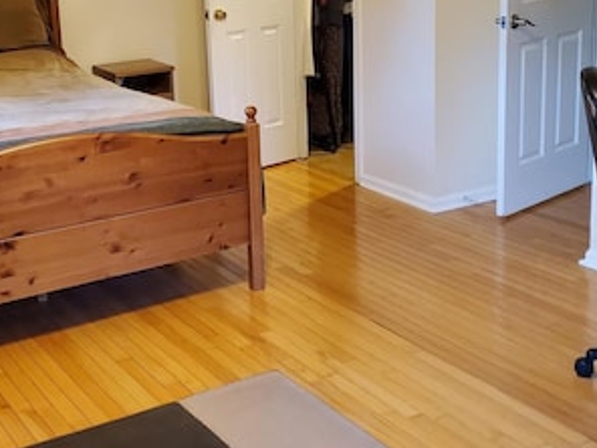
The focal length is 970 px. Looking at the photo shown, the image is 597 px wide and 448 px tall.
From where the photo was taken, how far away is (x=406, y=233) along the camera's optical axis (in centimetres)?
444

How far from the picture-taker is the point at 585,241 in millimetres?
4281

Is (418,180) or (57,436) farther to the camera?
(418,180)

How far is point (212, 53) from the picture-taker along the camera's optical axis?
5.14 metres

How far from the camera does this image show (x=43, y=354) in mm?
3316

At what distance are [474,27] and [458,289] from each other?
4.69 feet

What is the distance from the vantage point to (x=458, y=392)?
120 inches

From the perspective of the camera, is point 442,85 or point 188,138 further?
point 442,85

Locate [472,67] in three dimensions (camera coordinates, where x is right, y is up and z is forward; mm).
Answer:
(829, 747, 4646)

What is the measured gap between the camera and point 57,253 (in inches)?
130

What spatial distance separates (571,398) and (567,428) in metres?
0.18

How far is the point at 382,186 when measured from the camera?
5.02m

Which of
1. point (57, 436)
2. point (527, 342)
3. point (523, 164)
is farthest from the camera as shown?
point (523, 164)

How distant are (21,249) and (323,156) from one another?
9.20 feet

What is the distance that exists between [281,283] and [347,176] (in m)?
1.57

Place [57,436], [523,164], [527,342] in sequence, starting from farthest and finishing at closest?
[523,164] > [527,342] > [57,436]

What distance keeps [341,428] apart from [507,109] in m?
2.01

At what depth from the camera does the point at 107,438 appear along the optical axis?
278 cm

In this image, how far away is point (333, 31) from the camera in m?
5.65

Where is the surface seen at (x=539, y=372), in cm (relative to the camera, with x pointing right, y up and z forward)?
(75, -46, 316)

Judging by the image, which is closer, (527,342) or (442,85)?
(527,342)

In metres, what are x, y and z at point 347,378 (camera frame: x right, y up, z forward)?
(0.15, -0.48, 3.12)

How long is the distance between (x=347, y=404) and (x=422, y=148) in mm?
2003
